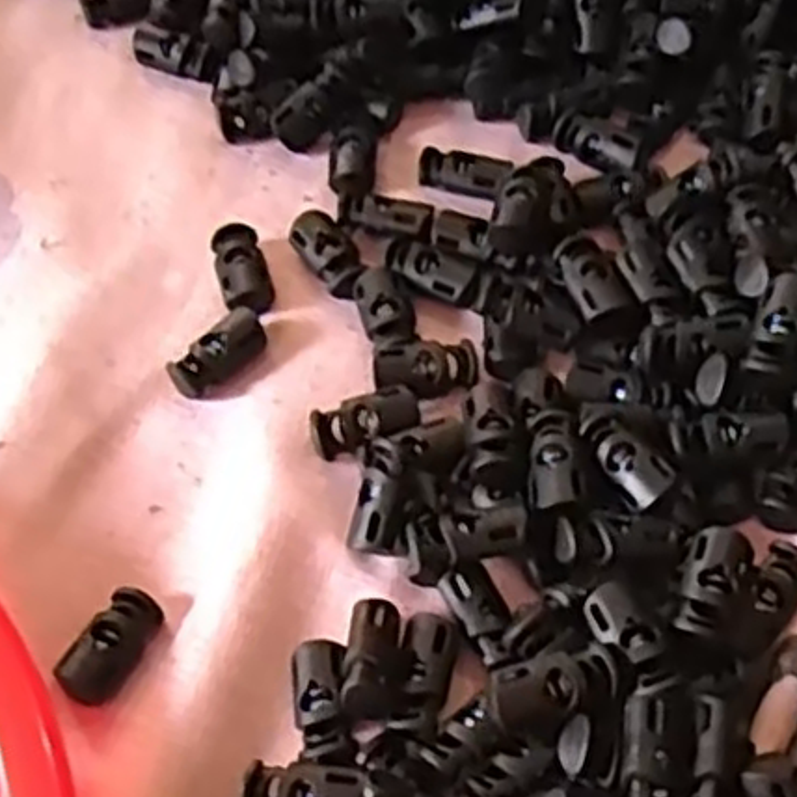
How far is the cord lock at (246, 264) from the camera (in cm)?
32.4
